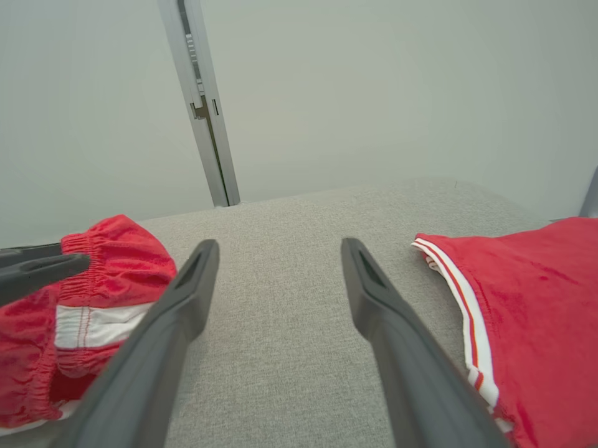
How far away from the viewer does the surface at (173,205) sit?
approx. 31.0 inches
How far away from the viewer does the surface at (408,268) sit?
approx. 12.4 inches
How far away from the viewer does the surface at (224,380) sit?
approx. 8.9 inches
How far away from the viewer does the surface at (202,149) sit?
approx. 28.7 inches
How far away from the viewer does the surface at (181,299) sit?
approx. 3.2 inches
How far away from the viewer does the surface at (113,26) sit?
approx. 22.9 inches
